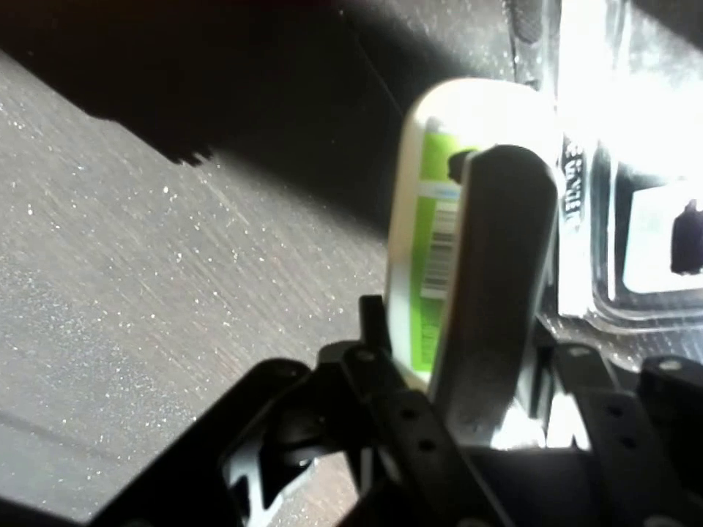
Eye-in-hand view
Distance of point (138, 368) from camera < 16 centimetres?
No

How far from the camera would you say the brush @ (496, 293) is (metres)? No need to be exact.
0.13 metres

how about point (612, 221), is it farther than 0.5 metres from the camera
No

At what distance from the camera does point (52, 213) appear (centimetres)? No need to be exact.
24 centimetres

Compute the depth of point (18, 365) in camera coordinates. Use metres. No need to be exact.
0.31 metres

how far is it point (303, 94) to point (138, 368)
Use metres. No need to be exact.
0.19 metres

